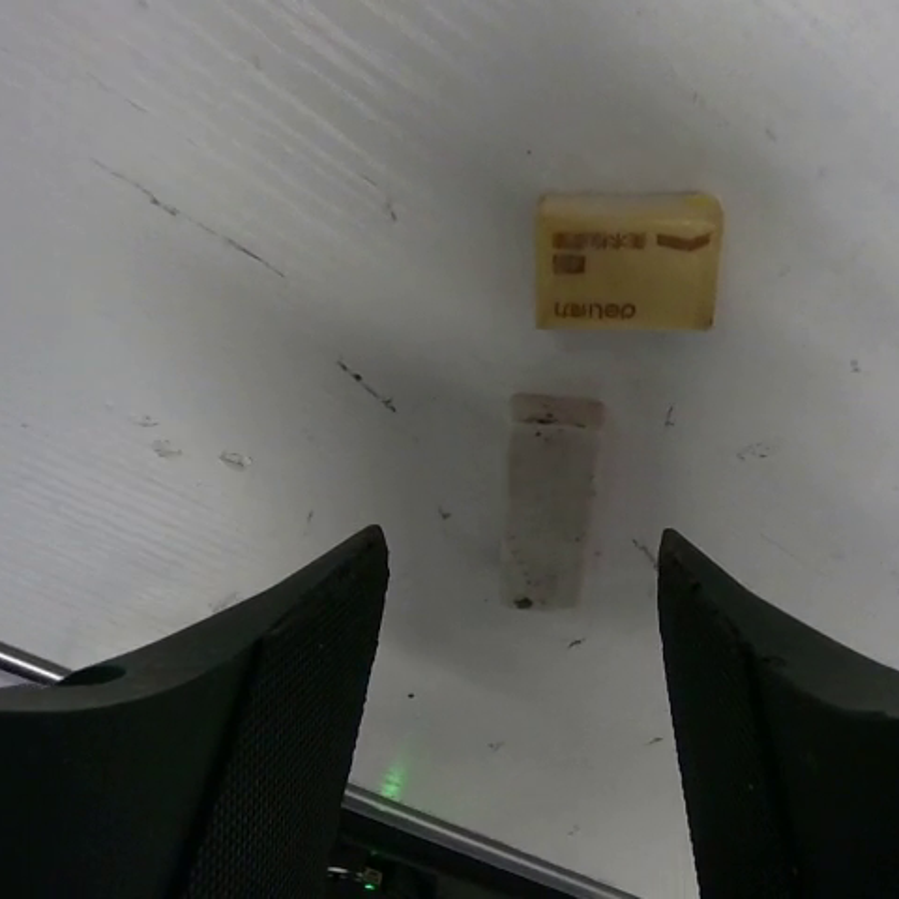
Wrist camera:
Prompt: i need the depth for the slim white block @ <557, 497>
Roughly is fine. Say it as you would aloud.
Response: Sixteen centimetres.

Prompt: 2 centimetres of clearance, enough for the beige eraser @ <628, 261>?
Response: No.

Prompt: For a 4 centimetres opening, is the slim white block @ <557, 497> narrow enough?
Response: Yes.

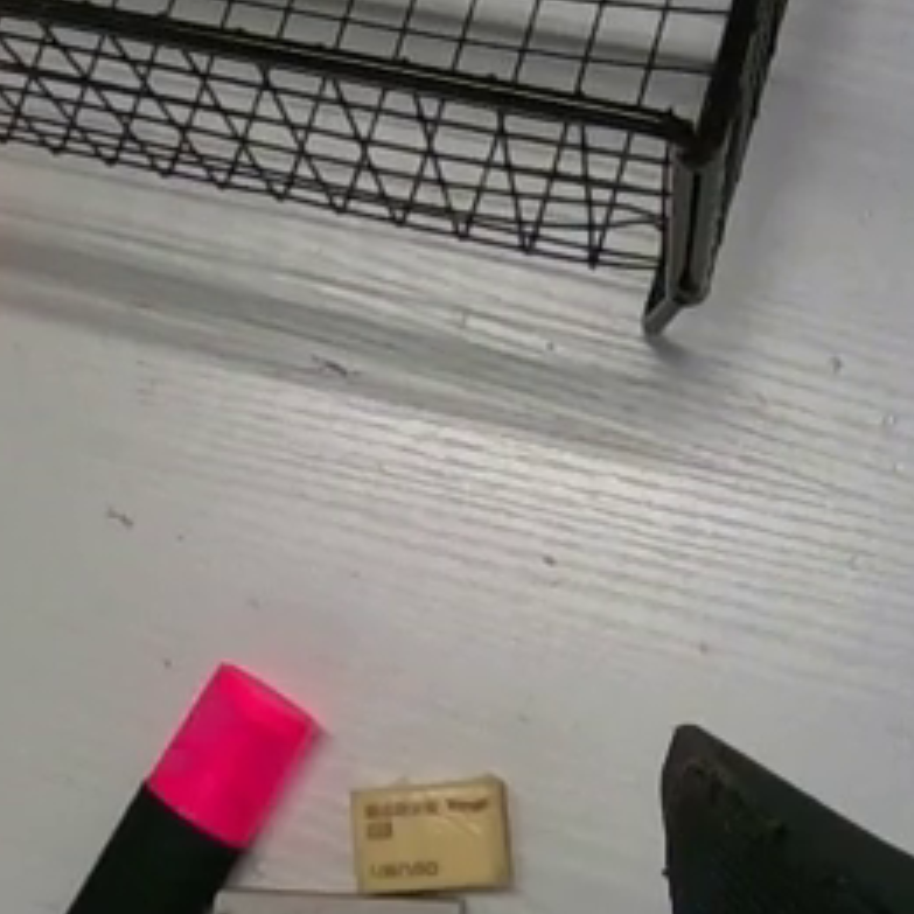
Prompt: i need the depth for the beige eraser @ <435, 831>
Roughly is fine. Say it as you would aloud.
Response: Twenty-nine centimetres.

